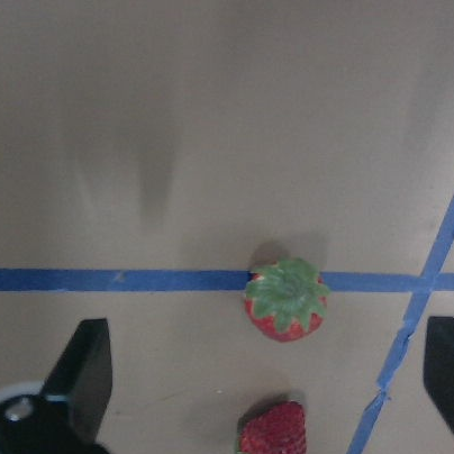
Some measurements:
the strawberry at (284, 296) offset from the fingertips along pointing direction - 3cm
